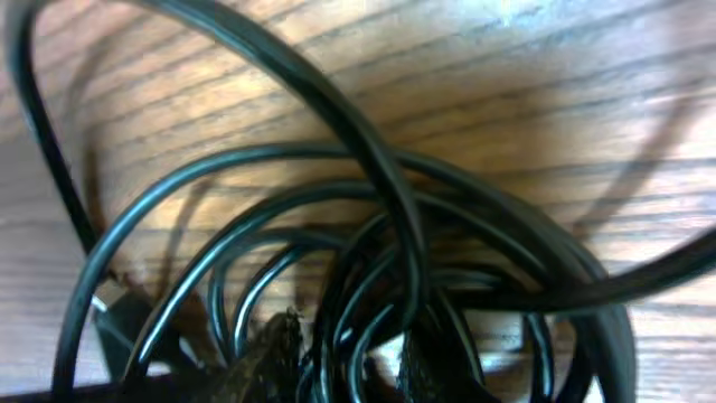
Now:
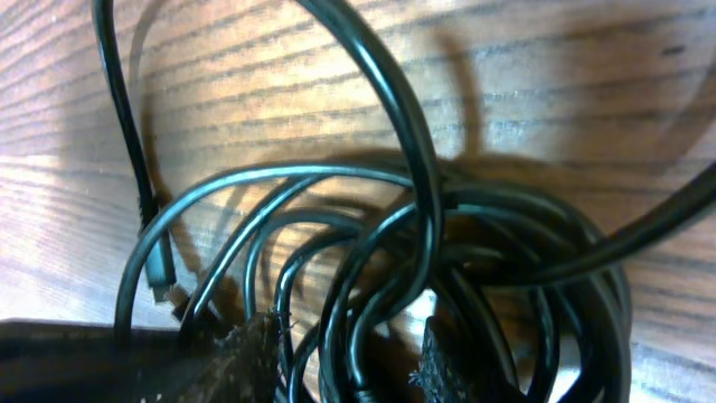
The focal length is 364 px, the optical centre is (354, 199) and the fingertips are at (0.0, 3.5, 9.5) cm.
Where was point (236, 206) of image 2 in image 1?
[187, 223]
